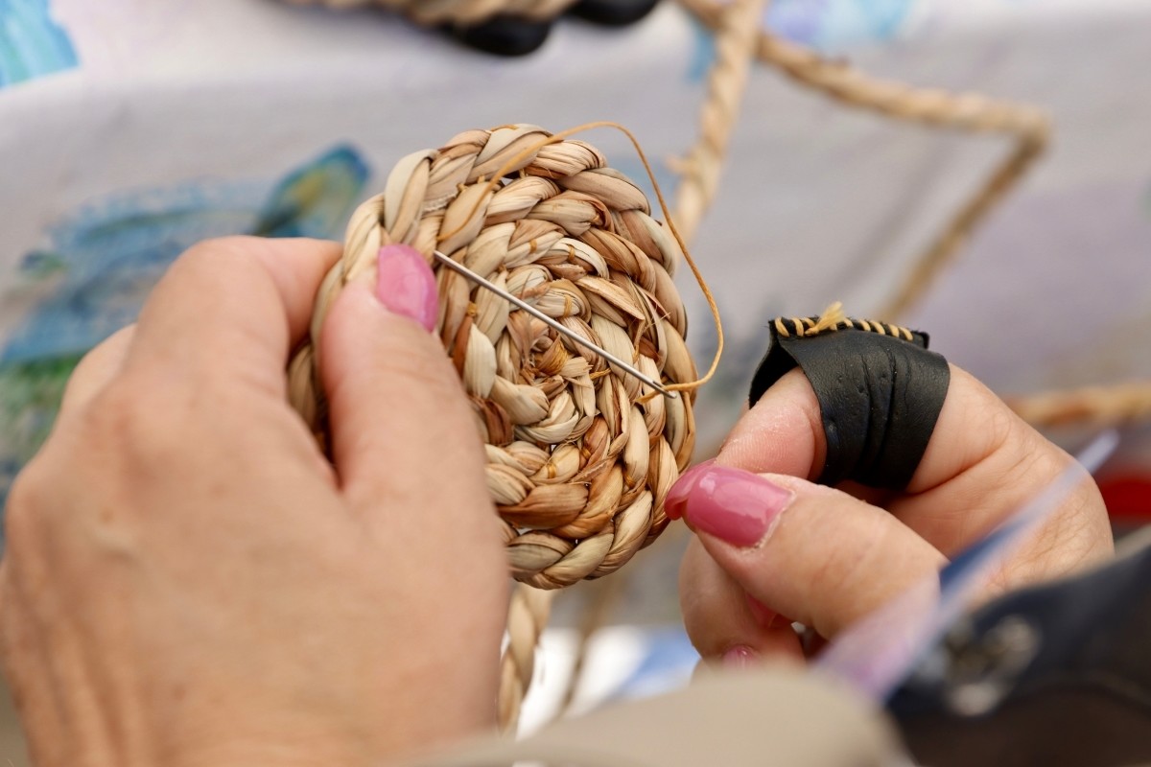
Would a ruler show the coiled braided straw at (x=520, y=363) as wider than 5.2 in? Answer yes or no. Answer: no
longest dimension the metal needle at (x=552, y=324)
Answer in a sentence. Answer: My estimate is 2.1 in.
Tell me the distance between the coiled braided straw at (x=520, y=363) and the metal needle at (x=552, y=324). Tell me briefly. Answer: Looks like 0.5 in.
